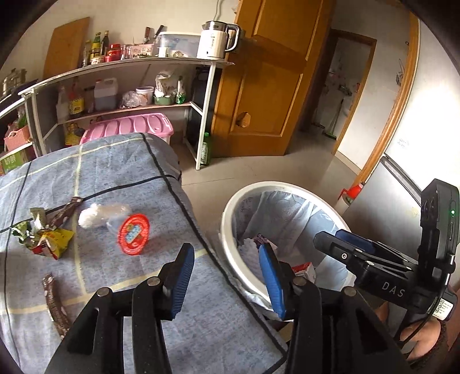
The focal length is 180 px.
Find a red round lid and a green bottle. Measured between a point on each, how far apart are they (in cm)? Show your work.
Red round lid: pixel (133, 233), depth ≈ 16.7 cm
Green bottle: pixel (205, 158), depth ≈ 118.6 cm
Gap across the image ≈ 33.0 cm
Depth gap = 118.6 − 16.7 = 101.9 cm
Distance = √(gap across the image² + depth gap²) = √(33.0² + 101.9²) = 107.1 cm
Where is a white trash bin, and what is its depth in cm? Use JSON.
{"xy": [283, 212], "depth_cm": 35.6}
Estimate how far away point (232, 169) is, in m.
1.279
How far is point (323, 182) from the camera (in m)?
1.490
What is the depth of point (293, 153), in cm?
176.6
